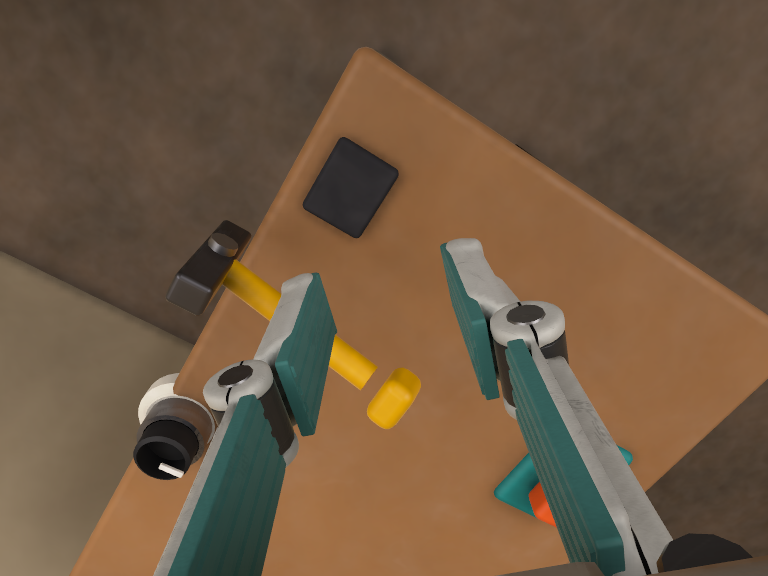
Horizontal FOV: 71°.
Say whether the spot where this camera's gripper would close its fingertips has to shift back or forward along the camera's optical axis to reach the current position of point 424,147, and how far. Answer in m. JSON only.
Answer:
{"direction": "forward", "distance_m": 0.174}

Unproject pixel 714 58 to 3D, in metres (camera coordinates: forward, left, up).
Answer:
(1.045, -0.643, 0.447)

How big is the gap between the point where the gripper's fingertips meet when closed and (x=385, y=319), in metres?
0.226

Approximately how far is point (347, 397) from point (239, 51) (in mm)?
853

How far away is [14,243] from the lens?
1.194 metres

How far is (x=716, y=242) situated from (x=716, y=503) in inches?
31.94

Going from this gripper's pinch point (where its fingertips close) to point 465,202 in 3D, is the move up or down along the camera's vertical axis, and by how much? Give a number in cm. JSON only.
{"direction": "up", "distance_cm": 6.5}

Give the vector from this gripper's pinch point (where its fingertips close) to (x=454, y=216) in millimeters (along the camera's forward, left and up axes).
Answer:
(193, -47, 56)

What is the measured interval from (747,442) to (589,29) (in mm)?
1154

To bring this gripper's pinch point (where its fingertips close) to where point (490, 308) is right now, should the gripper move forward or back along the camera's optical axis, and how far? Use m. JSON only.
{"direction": "back", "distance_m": 0.037}

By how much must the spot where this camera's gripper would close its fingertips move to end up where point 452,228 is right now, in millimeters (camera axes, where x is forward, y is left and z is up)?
(196, -46, 49)

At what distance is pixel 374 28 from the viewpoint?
102.0cm

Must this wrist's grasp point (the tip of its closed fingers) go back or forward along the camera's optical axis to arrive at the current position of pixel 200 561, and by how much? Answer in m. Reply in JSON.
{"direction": "back", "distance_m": 0.087}

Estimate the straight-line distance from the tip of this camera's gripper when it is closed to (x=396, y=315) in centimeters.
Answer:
22.4

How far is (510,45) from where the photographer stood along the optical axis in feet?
3.389

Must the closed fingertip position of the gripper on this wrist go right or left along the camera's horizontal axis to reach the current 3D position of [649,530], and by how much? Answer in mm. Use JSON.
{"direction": "right", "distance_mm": 37}

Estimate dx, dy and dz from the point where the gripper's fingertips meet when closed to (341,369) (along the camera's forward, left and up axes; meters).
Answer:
(0.116, 0.024, -0.036)

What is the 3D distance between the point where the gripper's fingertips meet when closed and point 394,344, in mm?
237

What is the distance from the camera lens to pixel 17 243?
1.194 meters

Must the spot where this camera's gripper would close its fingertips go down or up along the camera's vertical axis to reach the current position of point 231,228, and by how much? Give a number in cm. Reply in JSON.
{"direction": "up", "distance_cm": 4.4}
